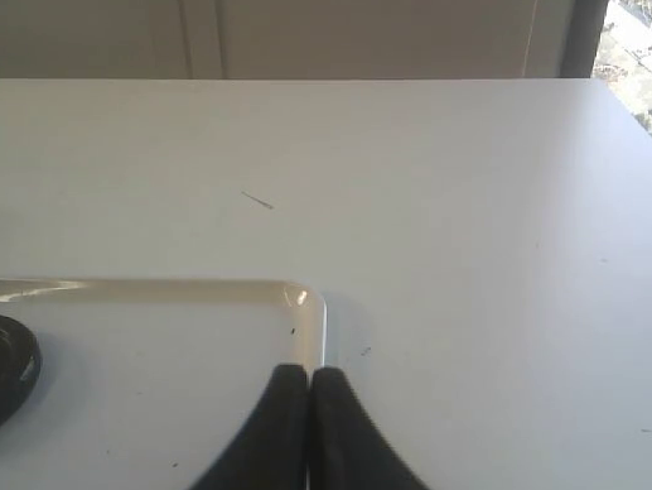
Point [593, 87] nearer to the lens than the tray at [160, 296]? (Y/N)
N
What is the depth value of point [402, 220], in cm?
The camera is 45.9 centimeters from point [402, 220].
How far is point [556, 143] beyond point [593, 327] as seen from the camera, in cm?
It's 19.5 centimeters farther away.
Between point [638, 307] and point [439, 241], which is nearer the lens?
That would be point [638, 307].
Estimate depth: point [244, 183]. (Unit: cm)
I'd say 51.0 centimeters.
